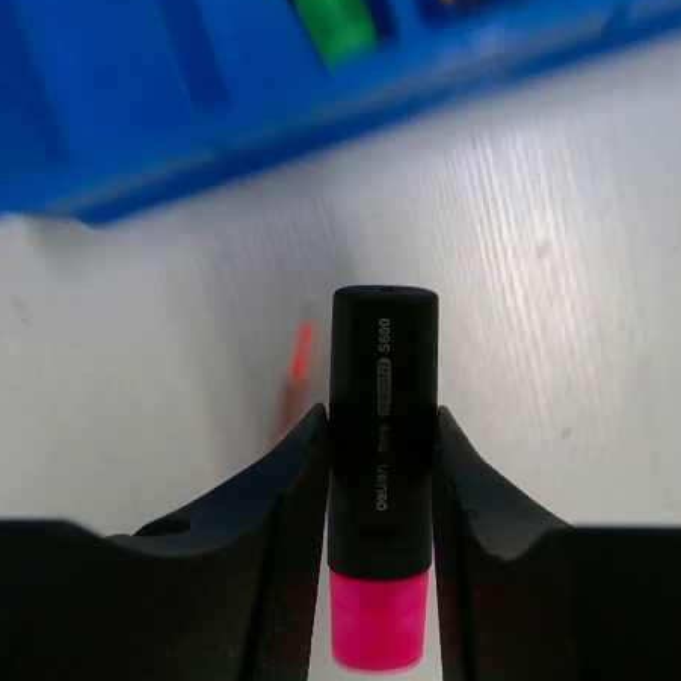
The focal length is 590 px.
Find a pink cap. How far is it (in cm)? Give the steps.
Position in the image: (375, 615)
Endpoints: (333, 621), (425, 623)
Span in pixels = √((425 - 333)² + (623 - 621)²) = 92 px
Physical span ≈ 2.4 cm
Distance = focal length · physical span / span in pixels = 590 · 2.4 / 92 = 15.4 cm
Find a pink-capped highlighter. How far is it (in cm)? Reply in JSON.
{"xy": [385, 326], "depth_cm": 13.3}
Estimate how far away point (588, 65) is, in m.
0.267
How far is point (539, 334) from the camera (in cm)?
28.6
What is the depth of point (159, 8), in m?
0.269
